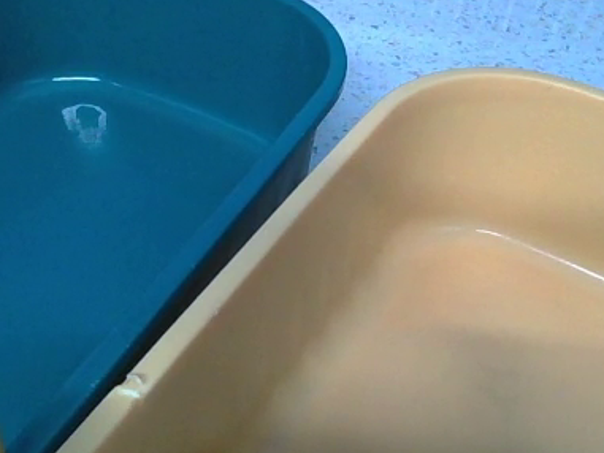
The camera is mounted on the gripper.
> Where would you grab the orange tray seen at (525, 258), its left or right side, to pull it out toward the nearest side edge of the image?
Right.
> With 12 o'clock as straight ahead, which is closer to the direction of the orange tray seen at (525, 258) for a viewer at the camera looking where it looks: 9 o'clock or 3 o'clock?
3 o'clock.
